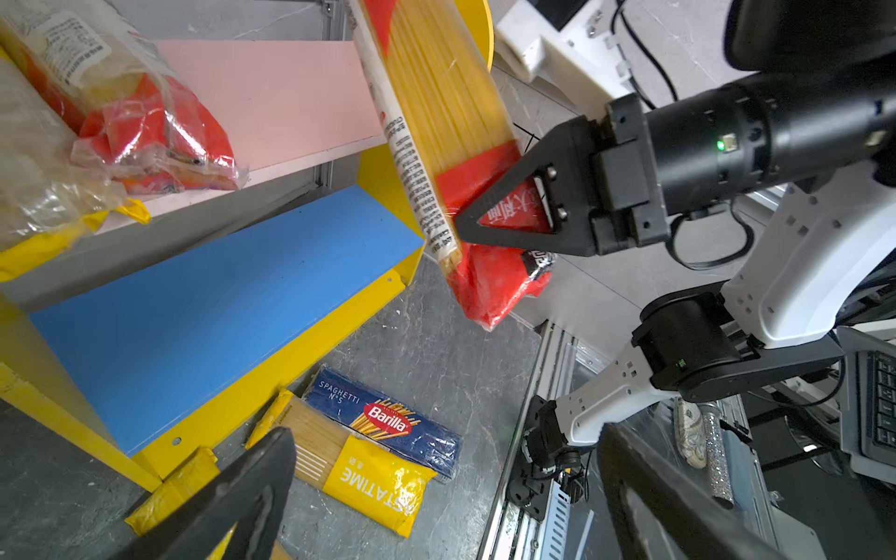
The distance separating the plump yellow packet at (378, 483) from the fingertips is 448 mm.
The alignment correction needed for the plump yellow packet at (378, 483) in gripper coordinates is 98 mm to the left and 381 mm down.
